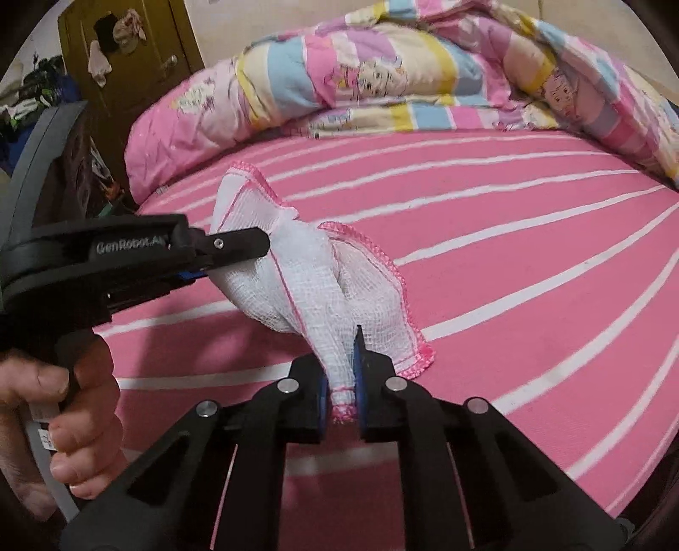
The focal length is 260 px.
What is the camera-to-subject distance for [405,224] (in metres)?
0.229

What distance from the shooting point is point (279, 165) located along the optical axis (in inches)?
14.07

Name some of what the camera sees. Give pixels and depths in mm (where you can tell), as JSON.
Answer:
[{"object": "quilt", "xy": [382, 76], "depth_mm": 351}, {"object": "door", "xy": [140, 55]}, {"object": "cloth", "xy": [323, 284], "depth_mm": 129}, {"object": "bedsheet", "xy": [509, 263], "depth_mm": 178}, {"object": "bed", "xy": [531, 263], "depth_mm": 173}]

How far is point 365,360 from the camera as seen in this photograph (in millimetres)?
95

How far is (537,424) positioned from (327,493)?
123mm

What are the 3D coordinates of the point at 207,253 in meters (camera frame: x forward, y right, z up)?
(0.113, -0.063, 0.009)

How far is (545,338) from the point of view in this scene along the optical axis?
131 mm

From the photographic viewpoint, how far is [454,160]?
0.294 metres

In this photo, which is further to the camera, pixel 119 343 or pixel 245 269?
pixel 119 343

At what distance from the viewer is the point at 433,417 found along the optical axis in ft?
0.205

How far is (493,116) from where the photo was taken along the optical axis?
35.6cm

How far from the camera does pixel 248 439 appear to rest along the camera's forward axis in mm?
55

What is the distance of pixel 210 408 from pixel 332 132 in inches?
17.44

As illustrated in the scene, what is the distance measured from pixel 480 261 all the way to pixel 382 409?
6.27 inches

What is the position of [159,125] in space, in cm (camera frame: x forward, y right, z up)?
(38.6, -38.0, 31.0)

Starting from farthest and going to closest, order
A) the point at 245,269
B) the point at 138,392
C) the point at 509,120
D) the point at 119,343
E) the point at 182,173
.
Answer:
the point at 182,173 → the point at 509,120 → the point at 119,343 → the point at 138,392 → the point at 245,269

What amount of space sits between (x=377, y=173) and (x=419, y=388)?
27.0cm

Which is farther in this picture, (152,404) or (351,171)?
(351,171)
